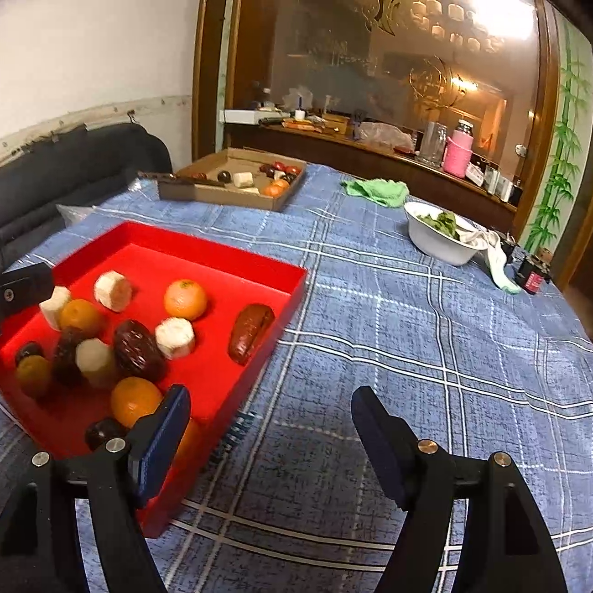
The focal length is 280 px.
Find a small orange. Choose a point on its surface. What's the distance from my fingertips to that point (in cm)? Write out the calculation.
Where the fingertips would meet: pixel (272, 391), depth: about 12.9 cm
Small orange: pixel (184, 299), depth: about 21.3 cm
Ahead = object depth - fingertip depth = 21.3 - 12.9 = 8.4 cm
Right of the fingertips: about -6.9 cm
Down from the fingertips: about -4.8 cm
Straight-line distance = sqrt(ahead^2 + right^2 + down^2) = sqrt(8.4^2 + (-6.9)^2 + (-4.8)^2) = 11.9 cm
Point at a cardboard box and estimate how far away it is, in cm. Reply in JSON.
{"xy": [232, 159], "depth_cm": 61.8}
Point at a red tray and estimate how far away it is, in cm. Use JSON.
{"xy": [153, 256], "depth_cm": 29.7}
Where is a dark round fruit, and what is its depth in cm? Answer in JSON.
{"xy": [32, 349], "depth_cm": 16.2}
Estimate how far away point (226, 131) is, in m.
1.078
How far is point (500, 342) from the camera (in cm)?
24.5
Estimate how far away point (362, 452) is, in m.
0.157
